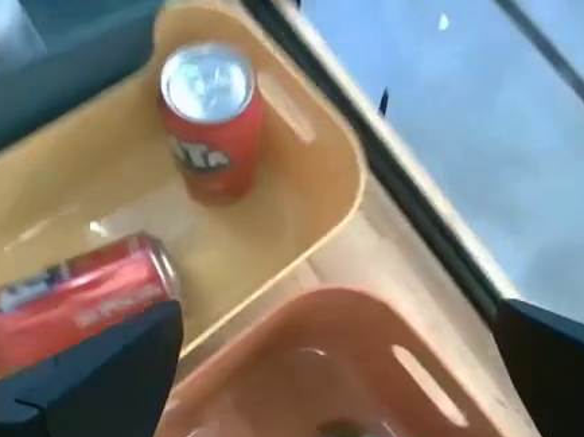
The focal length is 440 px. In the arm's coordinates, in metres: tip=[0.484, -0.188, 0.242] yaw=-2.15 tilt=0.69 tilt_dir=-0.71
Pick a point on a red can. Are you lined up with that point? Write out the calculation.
Red can: pixel (50, 309)
Going straight down, the gripper lands at: (284, 364)
Gap right in the picture ≈ -0.151 m
Gap up in the picture ≈ 0.028 m
Picture right, in the arm's axes = (cos(yaw), sin(yaw)) = (cos(-2.15), sin(-2.15)) = (-0.547, -0.837)
Picture up, in the arm's axes = (-sin(yaw), cos(yaw)) = (0.837, -0.547)
Move = gap right × picture right + gap up × picture up = -0.151 × (-0.547, -0.837) + 0.028 × (0.837, -0.547) = (0.106, 0.111) m
Target = tip + move = (0.484, -0.188) + (0.106, 0.111) = (0.590, -0.077) m
Length of the move = √(0.106² + 0.111²) = 0.153 m
Lined up (within 0.02 m)? 0.153 ≥ 0.02, so no
